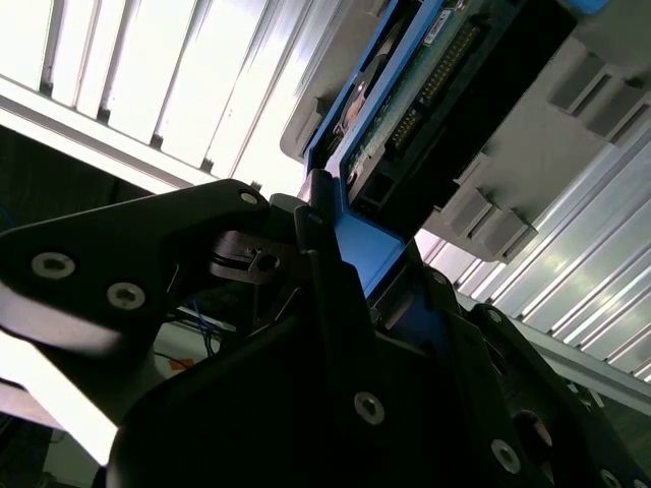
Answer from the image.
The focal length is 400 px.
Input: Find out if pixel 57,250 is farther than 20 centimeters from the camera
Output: no
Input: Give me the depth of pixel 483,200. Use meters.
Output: Roughly 0.295 meters.
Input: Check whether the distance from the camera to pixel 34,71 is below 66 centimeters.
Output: yes
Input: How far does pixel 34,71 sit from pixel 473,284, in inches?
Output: Approximately 15.0 inches.
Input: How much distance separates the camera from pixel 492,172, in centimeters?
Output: Roughly 30.2 centimeters from the viewpoint.
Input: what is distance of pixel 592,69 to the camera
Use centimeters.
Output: It's roughly 25.1 centimeters from the lens.
